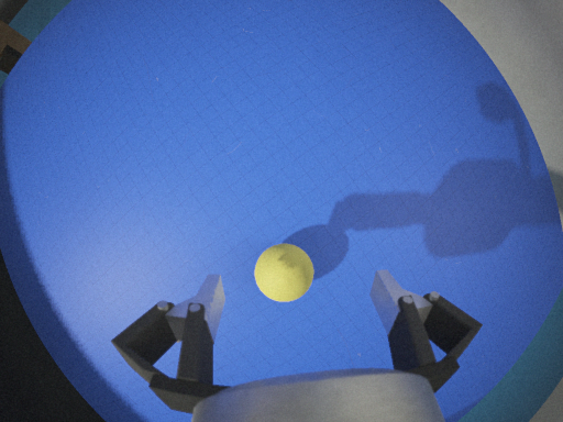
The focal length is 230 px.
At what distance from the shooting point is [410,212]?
19.0 centimetres

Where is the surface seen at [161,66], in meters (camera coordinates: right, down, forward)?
(-0.123, -0.148, 0.187)

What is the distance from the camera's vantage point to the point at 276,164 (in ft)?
0.618

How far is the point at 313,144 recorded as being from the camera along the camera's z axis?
189 mm

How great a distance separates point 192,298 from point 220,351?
132 millimetres

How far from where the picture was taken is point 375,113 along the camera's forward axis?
190 mm

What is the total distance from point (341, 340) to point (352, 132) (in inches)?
7.36

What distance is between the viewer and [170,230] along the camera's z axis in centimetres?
18.7

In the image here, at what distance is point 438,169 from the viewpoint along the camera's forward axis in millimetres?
191

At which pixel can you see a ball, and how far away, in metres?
(284, 273), 0.146 metres

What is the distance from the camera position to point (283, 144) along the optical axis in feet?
0.619

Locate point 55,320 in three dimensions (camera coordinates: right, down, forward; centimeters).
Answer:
(-30.0, 14.5, 18.3)

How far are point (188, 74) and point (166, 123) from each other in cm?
5.4

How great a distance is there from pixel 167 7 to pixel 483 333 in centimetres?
57.0

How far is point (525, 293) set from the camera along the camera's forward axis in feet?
0.636
